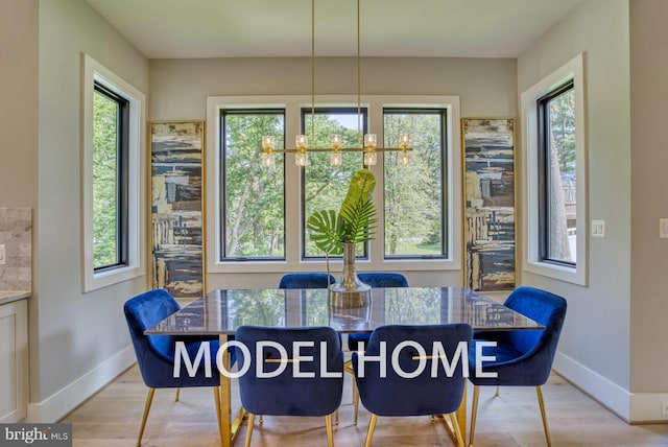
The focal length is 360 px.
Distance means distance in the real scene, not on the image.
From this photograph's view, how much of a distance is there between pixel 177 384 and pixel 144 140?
2.29 metres

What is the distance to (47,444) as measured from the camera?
1.90 m

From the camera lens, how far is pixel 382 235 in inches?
132

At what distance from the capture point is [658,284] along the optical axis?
7.10 ft

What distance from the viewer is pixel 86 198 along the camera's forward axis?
250 cm

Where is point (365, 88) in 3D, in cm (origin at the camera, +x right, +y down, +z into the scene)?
(29, -125, 333)

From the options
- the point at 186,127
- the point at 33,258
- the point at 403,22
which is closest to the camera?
the point at 33,258

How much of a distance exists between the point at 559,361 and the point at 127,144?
4.05 m

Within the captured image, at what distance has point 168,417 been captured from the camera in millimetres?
2291

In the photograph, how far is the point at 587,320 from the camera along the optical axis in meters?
2.54

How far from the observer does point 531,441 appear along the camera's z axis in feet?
6.67

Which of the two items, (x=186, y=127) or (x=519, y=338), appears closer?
(x=519, y=338)

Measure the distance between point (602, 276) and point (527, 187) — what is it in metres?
1.10

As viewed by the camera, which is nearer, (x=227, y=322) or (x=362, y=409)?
(x=227, y=322)

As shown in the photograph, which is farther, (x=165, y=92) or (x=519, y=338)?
(x=165, y=92)

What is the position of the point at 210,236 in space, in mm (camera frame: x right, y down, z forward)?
(-1142, 120, 3322)

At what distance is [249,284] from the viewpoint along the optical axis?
3.33 m

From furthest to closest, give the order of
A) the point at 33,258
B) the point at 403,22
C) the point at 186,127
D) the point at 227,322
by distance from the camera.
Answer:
the point at 186,127 > the point at 403,22 > the point at 33,258 > the point at 227,322

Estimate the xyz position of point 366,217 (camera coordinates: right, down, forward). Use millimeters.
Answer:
(185, -32, 2020)

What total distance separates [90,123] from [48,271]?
1068 millimetres

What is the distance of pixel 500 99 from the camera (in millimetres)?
3369

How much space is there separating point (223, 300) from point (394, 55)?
2.60 m

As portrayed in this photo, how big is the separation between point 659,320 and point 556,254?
0.91 m
